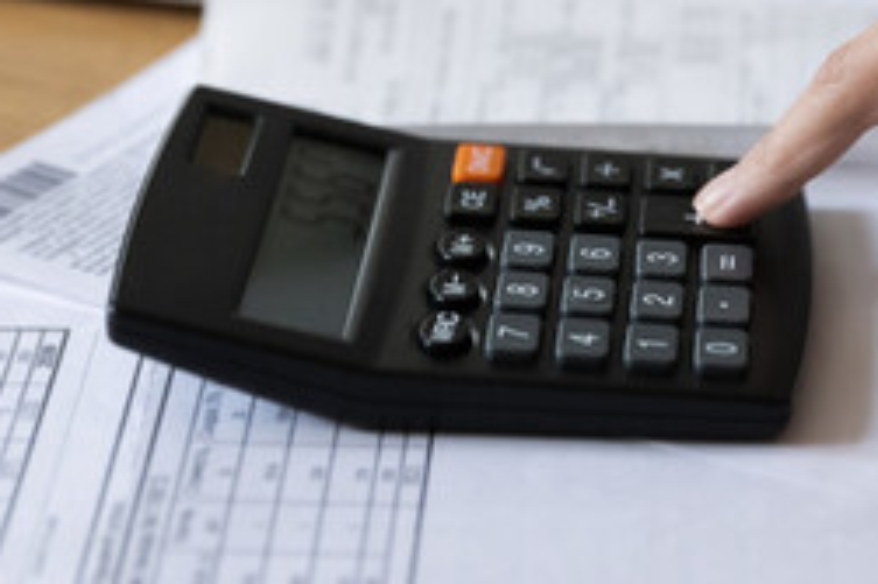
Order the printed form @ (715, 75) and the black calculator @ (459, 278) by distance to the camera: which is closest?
black calculator
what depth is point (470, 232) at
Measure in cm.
53.1
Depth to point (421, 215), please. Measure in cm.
53.8
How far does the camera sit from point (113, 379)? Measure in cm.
52.1
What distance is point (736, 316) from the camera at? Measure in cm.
51.5
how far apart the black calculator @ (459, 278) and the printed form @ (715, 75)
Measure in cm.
11.0
